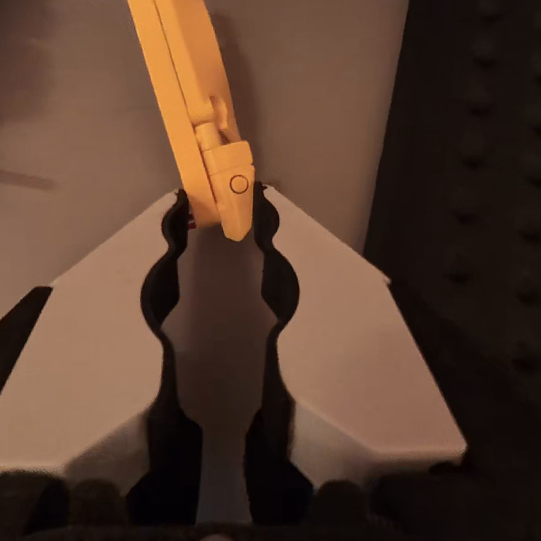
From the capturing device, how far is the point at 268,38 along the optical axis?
18.9 centimetres

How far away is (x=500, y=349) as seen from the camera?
15.8 centimetres

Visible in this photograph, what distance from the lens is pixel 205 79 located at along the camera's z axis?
0.144 meters

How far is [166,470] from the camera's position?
150 mm

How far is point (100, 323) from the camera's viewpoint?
83 millimetres

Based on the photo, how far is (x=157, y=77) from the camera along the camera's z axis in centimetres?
13.8
